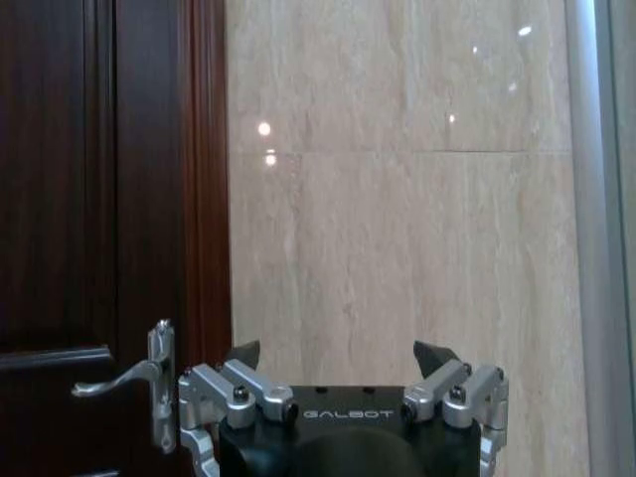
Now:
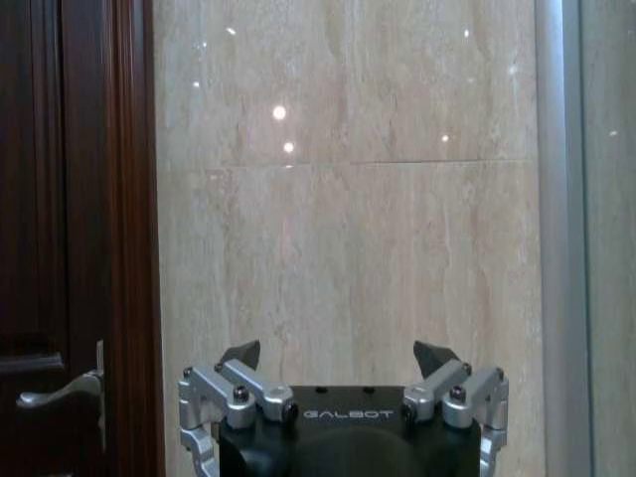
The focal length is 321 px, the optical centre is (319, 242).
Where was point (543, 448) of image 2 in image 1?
[585, 414]
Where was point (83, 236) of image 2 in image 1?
[135, 223]
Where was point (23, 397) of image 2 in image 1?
[78, 386]
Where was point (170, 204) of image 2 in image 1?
[242, 186]
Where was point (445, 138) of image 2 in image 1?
[493, 131]
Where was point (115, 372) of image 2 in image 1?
[186, 352]
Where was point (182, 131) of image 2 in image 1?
[253, 117]
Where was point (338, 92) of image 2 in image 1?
[399, 86]
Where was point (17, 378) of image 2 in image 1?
[63, 370]
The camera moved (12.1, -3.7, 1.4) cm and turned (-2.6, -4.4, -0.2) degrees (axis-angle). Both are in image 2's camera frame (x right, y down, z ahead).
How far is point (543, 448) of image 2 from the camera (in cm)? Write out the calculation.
Match in image 1: (585, 414)
Lens distortion: small, but non-square pixels can throw off triangulation
Estimated depth ~ 41.5 cm
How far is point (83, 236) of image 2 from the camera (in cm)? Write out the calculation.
Match in image 1: (135, 223)
Lens distortion: small
Without the rotation = (135, 223) rotated by (2.6, 4.4, 0.2) degrees = (166, 209)
Shift in x = 166 - 83 = 83 px
Pixels from centre = 166 - 319 = -153 px
Depth = (focal length * move right - pixels from centre * move ahead) / shift = (321 * 12.1 - (-153) * 1.4) / 83 = (3884.1 - (-214.2)) / 83 = 4098.3 / 83 = 49.4 cm
